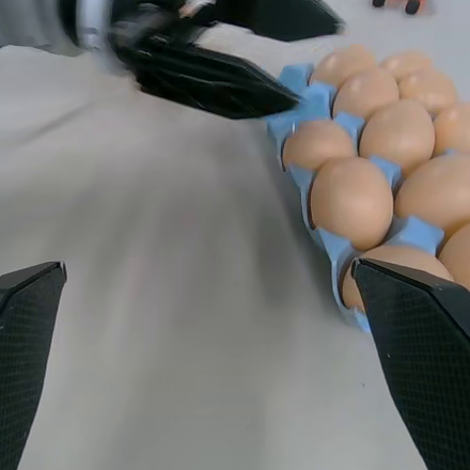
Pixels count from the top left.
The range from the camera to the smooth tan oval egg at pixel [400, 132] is 241 millimeters.
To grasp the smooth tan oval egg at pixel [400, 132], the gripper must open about 39 millimeters.
